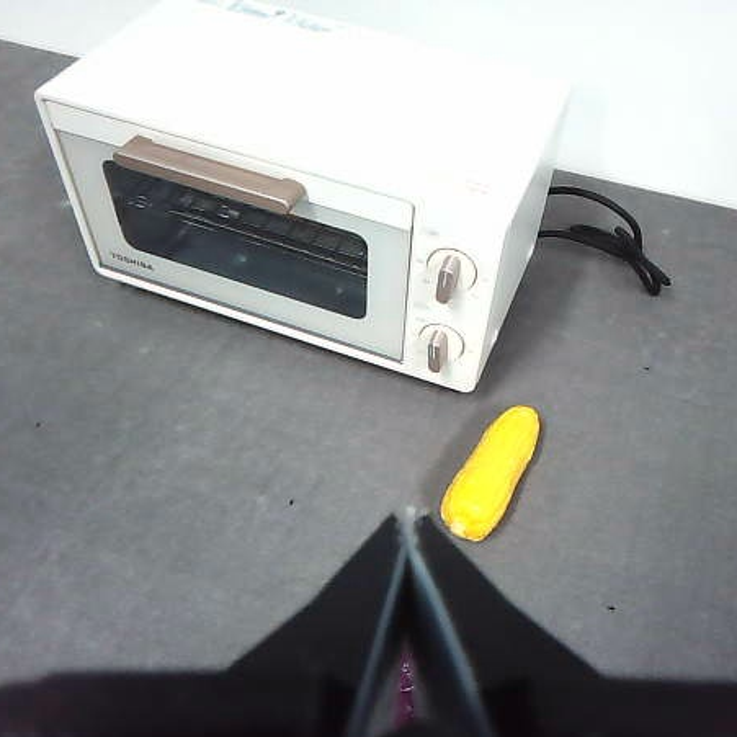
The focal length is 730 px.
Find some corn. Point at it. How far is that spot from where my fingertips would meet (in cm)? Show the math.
Where the fingertips would meet: at (412, 531), depth ~ 13.4 cm
Corn: at (482, 489), depth ~ 53.7 cm
Ahead = object depth - fingertip depth = 53.7 - 13.4 = 40.3 cm
Right of the fingertips ~ 5.1 cm
Down from the fingertips ~ 4.7 cm
Distance = sqrt(ahead**2 + right**2 + down**2) = sqrt(40.3**2 + 5.1**2 + 4.7**2) = 40.9 cm
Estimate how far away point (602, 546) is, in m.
0.562
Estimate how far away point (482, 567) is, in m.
0.542
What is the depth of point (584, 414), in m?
0.645
